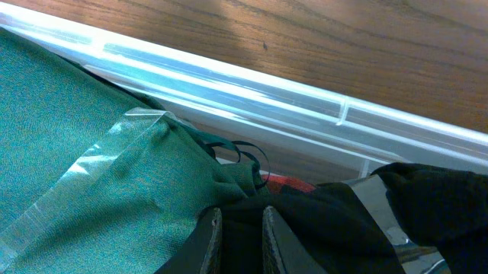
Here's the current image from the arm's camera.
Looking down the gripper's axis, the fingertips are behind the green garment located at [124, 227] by 0.7 cm.
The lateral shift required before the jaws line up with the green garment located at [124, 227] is 5.0 cm to the left.
